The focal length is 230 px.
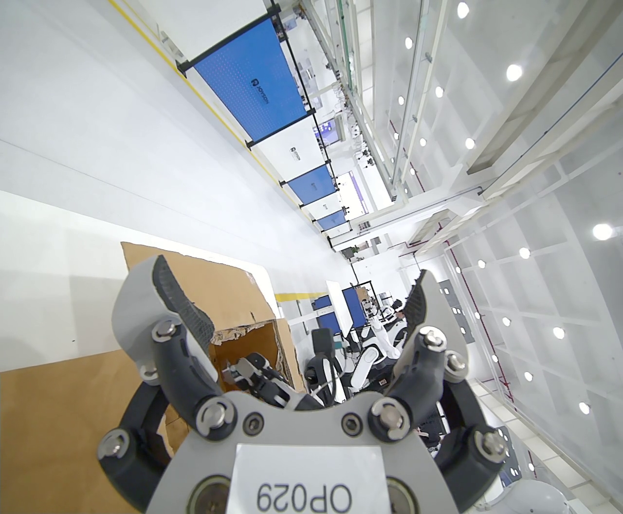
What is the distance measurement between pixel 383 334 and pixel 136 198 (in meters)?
2.441

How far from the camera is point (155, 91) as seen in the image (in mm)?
1777

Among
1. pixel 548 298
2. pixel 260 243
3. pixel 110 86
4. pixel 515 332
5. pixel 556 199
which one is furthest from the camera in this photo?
pixel 515 332

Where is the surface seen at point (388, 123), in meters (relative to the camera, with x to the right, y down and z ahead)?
(2.837, -4.616, 7.577)

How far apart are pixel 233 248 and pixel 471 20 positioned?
16.682 feet

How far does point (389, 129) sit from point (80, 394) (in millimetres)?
9223

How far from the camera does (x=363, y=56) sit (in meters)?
6.711

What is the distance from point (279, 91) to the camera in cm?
286.2

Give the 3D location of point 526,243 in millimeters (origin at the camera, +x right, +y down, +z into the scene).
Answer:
(4637, -411, 4571)

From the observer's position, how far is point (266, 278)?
3.110 feet

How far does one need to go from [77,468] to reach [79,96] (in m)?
1.708

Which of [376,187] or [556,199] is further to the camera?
[376,187]

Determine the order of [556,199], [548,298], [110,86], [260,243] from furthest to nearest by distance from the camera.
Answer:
1. [548,298]
2. [556,199]
3. [260,243]
4. [110,86]

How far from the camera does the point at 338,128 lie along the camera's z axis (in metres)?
7.055

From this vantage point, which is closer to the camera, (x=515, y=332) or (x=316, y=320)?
(x=316, y=320)

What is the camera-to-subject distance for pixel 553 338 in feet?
15.058

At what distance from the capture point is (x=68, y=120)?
1029 millimetres

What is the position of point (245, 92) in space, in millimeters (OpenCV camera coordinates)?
(-700, -2066, 2751)

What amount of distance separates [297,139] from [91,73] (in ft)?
9.444

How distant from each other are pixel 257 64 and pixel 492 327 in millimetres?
8814

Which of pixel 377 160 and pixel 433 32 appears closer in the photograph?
pixel 433 32

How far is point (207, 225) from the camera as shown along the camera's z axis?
187.7 cm

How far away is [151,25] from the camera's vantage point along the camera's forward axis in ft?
6.266
